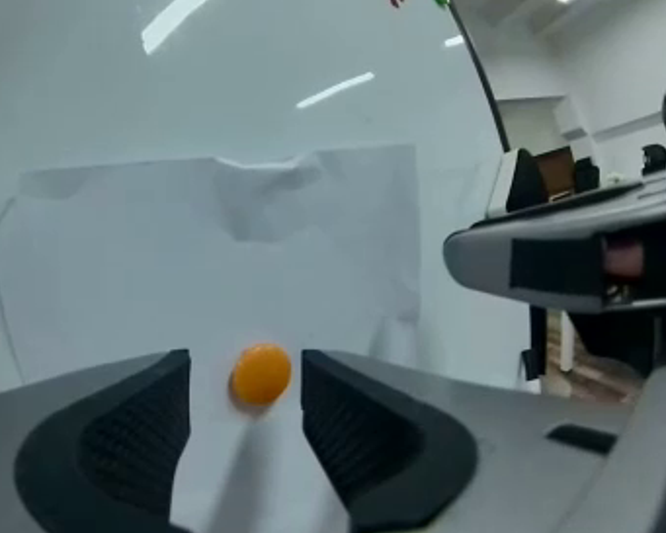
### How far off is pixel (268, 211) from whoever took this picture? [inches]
5.6 inches.

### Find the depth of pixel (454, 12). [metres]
Depth: 0.330 metres.

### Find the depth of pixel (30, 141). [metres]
Around 0.071 metres.

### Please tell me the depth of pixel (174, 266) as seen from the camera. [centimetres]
11.4 centimetres from the camera.

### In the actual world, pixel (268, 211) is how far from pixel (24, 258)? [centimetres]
Roughly 11.2 centimetres in a straight line.

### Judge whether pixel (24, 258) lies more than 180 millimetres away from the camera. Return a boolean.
False

